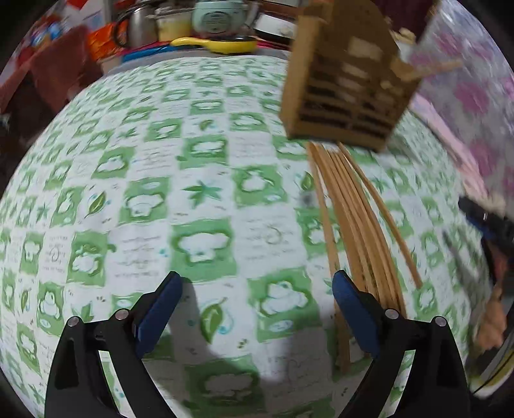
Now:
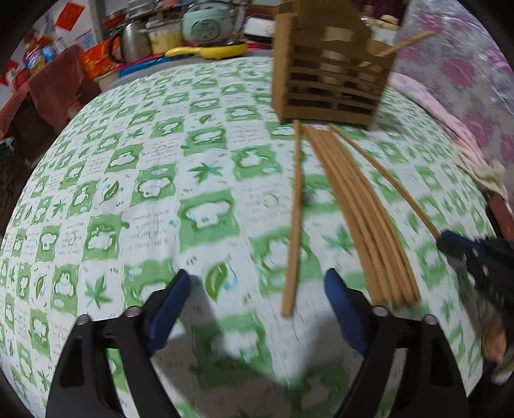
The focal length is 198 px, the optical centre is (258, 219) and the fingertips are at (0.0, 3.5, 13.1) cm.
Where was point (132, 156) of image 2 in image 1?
[122, 162]
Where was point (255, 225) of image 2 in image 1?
[255, 264]
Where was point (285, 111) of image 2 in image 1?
[296, 127]
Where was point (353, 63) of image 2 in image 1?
[375, 83]
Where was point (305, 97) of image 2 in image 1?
[320, 114]
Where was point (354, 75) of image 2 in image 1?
[374, 95]
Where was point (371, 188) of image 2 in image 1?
[376, 224]
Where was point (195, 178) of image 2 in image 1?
[190, 199]
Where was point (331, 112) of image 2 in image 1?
[344, 132]
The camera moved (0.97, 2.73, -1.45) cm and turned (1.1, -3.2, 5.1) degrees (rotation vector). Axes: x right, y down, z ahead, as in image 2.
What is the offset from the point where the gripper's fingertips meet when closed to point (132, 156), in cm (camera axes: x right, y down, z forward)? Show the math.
In image 1: (122, 162)
Lens distortion: too large to triangulate
Estimated depth ≈ 17.7 cm
Right of the camera ≈ -13.8 cm
Down from the camera ≈ -6.9 cm
Offset = (right, down, depth) − fingertips = (-13.8, -6.9, 17.7) − (0.0, 3.5, 13.1) = (-13.8, -10.4, 4.6) cm
If I closed now, would that point be between the fingertips? no
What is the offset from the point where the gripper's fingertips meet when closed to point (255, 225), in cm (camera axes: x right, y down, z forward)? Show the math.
In image 1: (255, 264)
Lens distortion: small
Corrected for the turn = (255, 264) rotated by (-1.1, 3.2, -5.1) degrees = (270, 268)
Parallax in y = 268 − 225 = 43 px
Pixels from centre = 268 − 219 = 49 px
Depth = (focal length × move down − pixels from centre × move ahead) / parallax = (198 × 2.73 − 49 × (-1.45)) / 43 = (540.54 − (-71.05)) / 43 = 611.59 / 43 = 14.2 cm
Right of the camera = (x − centre x) × depth / focal length = (255 − 258) × 14.2 / 198 = -0.2 cm
Down from the camera = (y − centre y) × depth / focal length = (225 − 219) × 14.2 / 198 = 0.4 cm
Offset = (right, down, depth) − fingertips = (-0.2, 0.4, 14.2) − (0.0, 3.5, 13.1) = (-0.2, -3.1, 1.1) cm
If I closed now, would that point be between the fingertips? no
